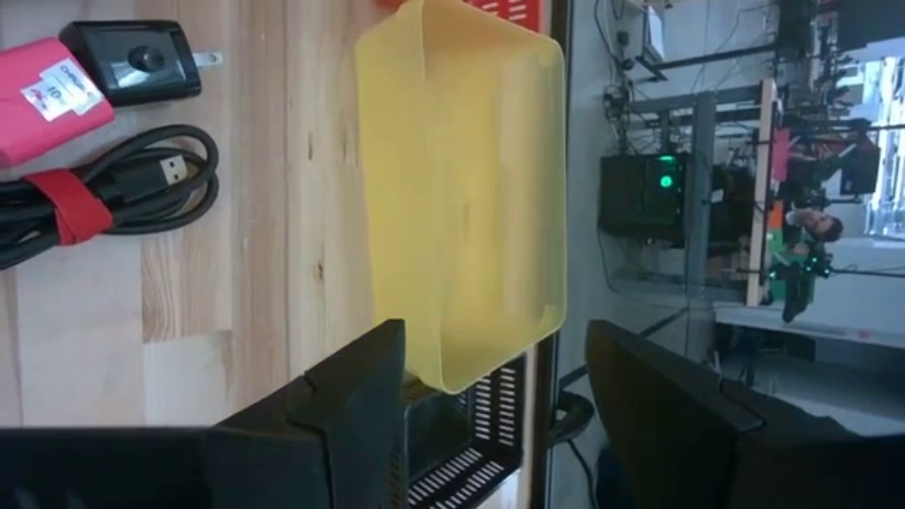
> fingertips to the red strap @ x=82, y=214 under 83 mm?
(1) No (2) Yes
(1)
